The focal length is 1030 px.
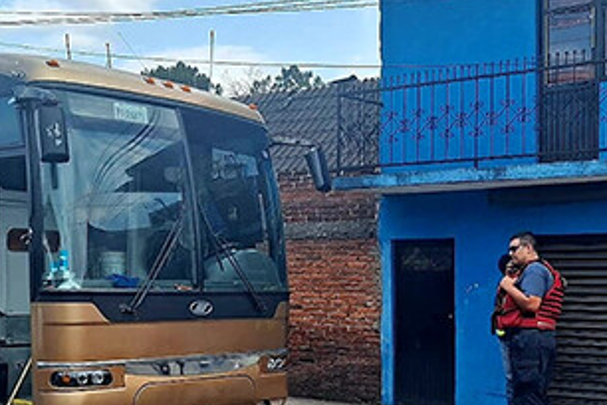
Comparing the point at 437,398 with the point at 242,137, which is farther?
the point at 437,398

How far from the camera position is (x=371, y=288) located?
12399mm

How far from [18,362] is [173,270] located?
1499 mm

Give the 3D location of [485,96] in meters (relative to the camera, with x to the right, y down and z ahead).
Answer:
(2.06, -1.21, 11.54)

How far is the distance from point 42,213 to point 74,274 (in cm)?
52

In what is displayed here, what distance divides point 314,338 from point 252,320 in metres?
3.87

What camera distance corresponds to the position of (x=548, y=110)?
36.2ft

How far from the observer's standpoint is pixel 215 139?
9.15 meters

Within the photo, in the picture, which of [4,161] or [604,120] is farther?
[604,120]

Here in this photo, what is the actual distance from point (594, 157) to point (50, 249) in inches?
218

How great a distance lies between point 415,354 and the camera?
12.0 meters

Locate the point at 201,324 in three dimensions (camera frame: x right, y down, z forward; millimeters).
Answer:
(-846, 1023, 8700)

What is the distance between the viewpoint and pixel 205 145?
902 cm

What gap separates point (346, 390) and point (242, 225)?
4.18 metres

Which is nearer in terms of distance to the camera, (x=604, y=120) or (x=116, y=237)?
(x=116, y=237)

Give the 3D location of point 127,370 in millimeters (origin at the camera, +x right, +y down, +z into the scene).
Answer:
(-1361, 1313, 8172)

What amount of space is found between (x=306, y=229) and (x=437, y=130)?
2.27 m

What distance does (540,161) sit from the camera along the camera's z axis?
1075 cm

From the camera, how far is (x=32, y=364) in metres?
8.07

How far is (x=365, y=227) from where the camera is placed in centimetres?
1249

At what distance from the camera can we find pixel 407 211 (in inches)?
477
